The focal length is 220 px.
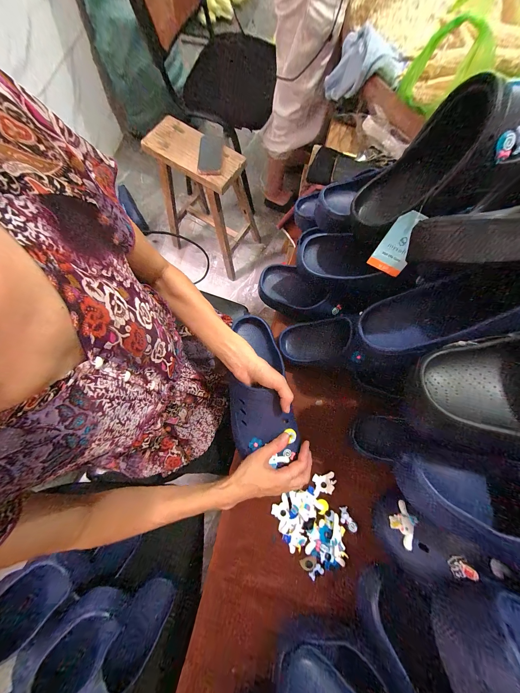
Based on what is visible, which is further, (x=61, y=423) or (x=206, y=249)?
(x=206, y=249)

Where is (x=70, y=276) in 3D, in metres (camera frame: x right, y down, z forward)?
(-0.163, -0.060, 0.191)

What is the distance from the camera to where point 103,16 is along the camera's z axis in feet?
3.756

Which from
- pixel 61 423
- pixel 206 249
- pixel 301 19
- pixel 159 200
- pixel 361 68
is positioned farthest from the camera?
pixel 159 200

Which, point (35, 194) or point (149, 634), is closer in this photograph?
point (35, 194)

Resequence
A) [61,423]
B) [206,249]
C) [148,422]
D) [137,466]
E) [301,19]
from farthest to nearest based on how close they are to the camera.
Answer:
1. [206,249]
2. [301,19]
3. [137,466]
4. [148,422]
5. [61,423]

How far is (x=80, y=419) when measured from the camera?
22.5 cm

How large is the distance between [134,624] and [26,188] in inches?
30.94

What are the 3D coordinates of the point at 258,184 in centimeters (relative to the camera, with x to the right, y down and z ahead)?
(-1.1, -106.6, 146.7)

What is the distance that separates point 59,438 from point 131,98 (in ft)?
6.857

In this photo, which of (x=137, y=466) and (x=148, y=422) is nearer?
(x=148, y=422)

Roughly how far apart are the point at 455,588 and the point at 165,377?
0.500 metres

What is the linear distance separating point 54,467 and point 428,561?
1.656 ft

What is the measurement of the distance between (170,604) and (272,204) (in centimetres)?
175.8

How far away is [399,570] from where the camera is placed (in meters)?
0.350

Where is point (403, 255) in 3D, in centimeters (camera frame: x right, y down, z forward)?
(20.6, -13.1, 32.0)

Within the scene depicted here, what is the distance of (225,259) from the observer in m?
1.145

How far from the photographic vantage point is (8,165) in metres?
0.154

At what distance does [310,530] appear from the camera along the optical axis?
0.416m

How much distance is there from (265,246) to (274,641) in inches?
55.82

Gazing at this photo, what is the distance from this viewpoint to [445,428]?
1.198 ft

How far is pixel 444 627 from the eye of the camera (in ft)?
0.960

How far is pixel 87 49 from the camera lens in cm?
125.9
